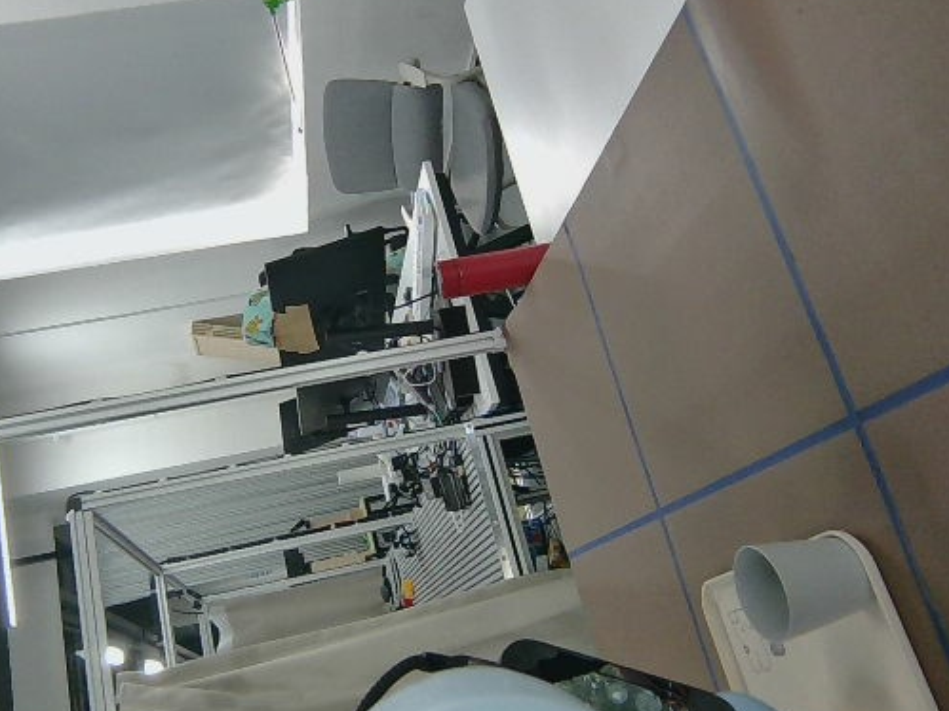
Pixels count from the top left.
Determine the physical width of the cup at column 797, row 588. Around 65 millimeters.
